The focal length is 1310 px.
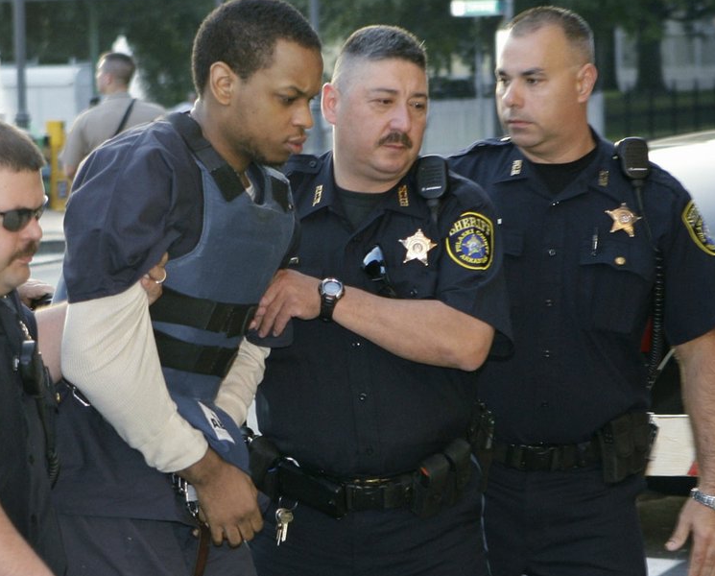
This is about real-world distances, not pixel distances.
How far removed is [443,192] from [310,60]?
0.65m

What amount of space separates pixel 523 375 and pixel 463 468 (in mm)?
463

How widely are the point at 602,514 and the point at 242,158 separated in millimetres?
1463

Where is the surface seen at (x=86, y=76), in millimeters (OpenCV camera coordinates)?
(-4959, -3877, 24097)

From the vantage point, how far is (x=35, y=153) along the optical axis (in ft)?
7.68

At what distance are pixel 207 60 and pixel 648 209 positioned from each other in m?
1.40

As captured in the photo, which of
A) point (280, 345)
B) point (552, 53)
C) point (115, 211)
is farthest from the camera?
point (552, 53)

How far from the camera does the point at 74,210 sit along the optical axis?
97.0 inches

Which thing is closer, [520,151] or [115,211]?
[115,211]

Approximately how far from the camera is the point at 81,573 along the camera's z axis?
8.68 ft

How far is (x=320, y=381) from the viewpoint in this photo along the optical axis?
3.20m

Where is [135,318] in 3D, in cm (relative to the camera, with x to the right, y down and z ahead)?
(-41, 6, 244)

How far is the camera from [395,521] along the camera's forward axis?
10.4ft

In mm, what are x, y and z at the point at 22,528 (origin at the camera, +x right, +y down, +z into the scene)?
(-586, 421, 2305)

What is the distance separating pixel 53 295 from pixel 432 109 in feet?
81.6

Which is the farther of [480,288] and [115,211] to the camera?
[480,288]

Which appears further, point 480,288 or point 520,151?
point 520,151

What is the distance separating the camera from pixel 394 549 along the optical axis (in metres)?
3.17

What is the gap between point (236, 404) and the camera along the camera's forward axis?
2.79 m

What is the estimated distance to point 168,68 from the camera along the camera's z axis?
124ft

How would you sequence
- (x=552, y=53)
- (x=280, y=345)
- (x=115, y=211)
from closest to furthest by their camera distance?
(x=115, y=211), (x=280, y=345), (x=552, y=53)

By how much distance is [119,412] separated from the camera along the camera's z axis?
2.46m

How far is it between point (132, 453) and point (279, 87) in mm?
786
